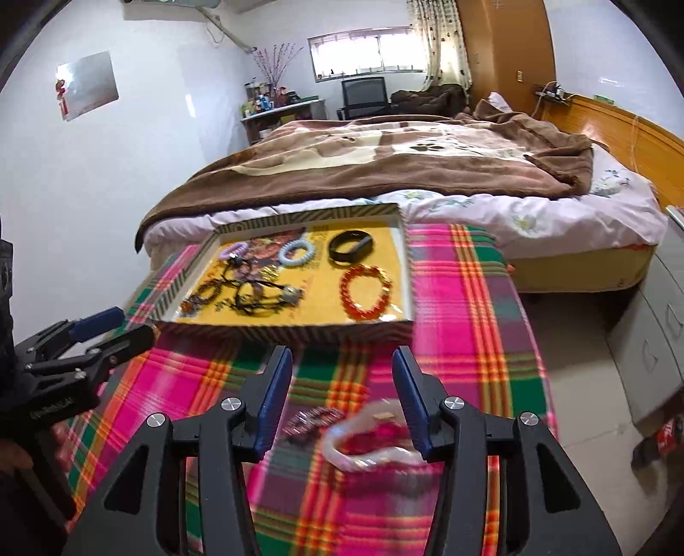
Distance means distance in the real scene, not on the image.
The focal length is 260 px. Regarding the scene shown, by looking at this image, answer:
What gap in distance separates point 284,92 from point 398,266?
108.10 inches

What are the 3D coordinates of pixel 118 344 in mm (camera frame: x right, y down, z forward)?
(-137, 36, 117)

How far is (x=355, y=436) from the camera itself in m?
0.184

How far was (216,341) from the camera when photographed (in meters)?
0.282

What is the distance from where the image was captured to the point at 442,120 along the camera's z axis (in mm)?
1469

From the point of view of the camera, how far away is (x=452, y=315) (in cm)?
25.6

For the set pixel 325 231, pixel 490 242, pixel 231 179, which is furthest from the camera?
pixel 231 179

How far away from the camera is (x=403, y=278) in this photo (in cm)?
30.4

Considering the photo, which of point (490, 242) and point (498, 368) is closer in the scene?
point (498, 368)

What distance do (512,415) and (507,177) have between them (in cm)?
73.5

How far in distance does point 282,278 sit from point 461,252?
0.240m

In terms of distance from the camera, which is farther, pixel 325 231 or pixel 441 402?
pixel 325 231

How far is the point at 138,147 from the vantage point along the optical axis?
42.41 inches

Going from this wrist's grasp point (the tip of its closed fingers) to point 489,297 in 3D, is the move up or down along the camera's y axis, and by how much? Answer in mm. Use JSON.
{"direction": "up", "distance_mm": 26}

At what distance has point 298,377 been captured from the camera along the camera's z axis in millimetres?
235

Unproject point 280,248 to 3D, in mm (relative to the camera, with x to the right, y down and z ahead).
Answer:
(-91, -59, 396)

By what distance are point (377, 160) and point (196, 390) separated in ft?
2.644

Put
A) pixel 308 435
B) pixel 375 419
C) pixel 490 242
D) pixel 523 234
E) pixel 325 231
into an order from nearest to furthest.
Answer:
1. pixel 375 419
2. pixel 308 435
3. pixel 490 242
4. pixel 325 231
5. pixel 523 234

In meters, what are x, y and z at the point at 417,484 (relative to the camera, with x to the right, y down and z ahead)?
(0.056, 0.143, 0.146)

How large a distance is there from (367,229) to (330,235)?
0.188 feet

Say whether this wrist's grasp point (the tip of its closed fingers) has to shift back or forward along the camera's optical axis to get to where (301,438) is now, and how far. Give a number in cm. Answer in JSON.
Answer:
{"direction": "forward", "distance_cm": 6.0}

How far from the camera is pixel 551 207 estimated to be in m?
0.483

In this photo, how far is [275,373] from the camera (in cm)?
9.5

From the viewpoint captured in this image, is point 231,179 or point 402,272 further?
point 231,179

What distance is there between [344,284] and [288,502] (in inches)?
9.10

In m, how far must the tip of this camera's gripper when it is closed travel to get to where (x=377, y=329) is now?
0.106

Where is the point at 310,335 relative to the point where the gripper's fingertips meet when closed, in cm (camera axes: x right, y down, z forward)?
(-2.9, 0.9, 11.6)
